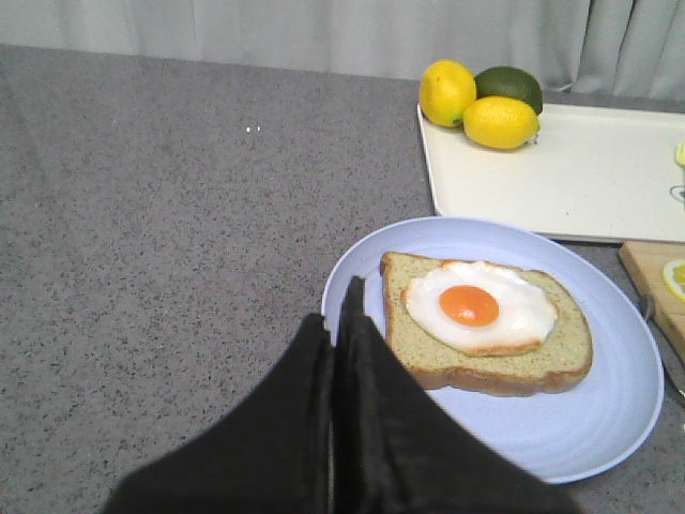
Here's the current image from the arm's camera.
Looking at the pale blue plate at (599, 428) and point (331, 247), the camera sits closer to the pale blue plate at (599, 428).
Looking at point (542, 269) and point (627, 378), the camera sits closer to point (627, 378).
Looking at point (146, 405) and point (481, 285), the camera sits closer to point (146, 405).
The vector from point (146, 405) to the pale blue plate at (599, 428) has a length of 28.2cm.
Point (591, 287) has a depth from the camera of 40.3cm.
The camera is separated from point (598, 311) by 39.5cm.
